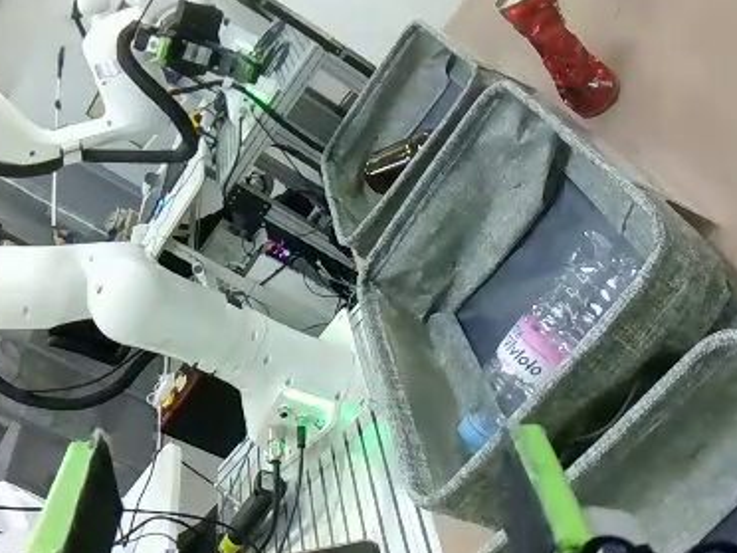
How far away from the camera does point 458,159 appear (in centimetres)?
60.3

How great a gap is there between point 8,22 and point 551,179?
4748mm

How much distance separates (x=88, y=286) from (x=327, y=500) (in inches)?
16.46

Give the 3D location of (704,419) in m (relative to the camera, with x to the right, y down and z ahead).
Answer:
(0.175, 0.073, 0.341)

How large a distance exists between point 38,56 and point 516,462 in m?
5.100

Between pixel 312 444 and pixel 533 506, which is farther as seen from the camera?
pixel 312 444

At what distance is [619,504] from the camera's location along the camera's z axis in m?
0.367

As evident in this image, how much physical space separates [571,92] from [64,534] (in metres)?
0.585

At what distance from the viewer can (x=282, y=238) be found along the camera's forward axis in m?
2.512

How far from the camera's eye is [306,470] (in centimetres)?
100.0

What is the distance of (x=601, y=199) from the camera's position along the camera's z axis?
0.525 meters

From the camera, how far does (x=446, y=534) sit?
521mm

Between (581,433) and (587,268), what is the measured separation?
0.160 metres

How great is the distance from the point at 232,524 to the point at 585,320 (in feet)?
2.367

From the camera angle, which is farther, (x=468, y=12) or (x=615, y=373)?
(x=468, y=12)

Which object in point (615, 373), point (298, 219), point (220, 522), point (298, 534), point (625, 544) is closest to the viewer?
point (625, 544)

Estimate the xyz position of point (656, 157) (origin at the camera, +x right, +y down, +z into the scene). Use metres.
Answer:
(0.225, -0.090, 0.524)

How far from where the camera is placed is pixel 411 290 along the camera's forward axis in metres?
0.648

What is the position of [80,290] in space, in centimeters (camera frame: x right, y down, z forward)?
(-34.9, 1.8, 82.4)

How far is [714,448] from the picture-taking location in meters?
0.346

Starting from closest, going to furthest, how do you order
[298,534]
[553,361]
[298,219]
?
[553,361] → [298,534] → [298,219]

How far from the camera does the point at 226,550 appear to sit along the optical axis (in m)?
1.030
